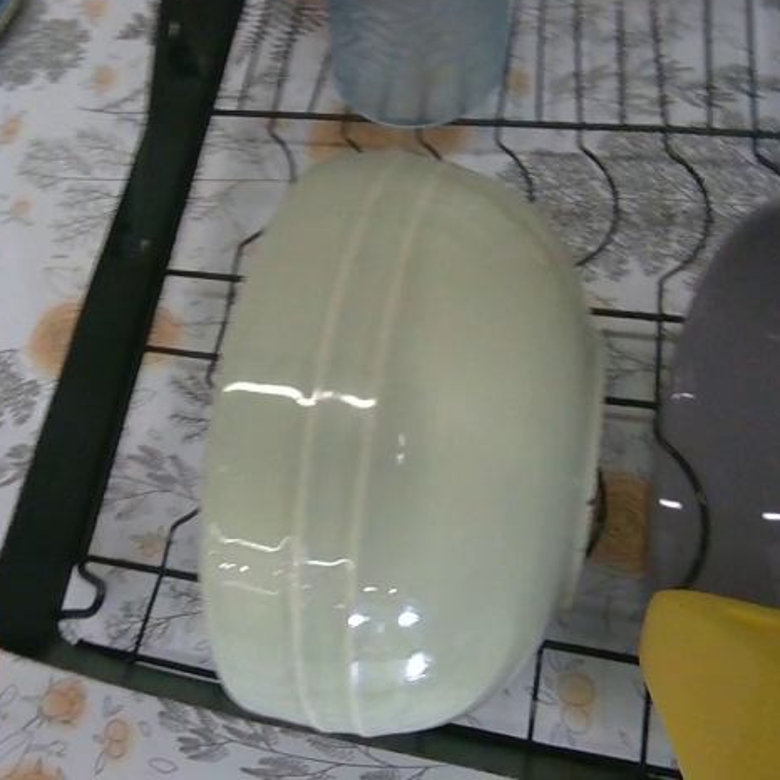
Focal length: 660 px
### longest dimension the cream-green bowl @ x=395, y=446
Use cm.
It's about 12.6 cm long.

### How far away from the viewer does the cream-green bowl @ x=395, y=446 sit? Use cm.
Roughly 11.4 cm from the viewpoint.

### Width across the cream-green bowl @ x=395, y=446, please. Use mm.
80 mm

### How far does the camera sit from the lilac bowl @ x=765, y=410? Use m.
About 0.207 m from the camera.

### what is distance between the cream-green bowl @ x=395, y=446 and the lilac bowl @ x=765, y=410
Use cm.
About 16.1 cm apart.

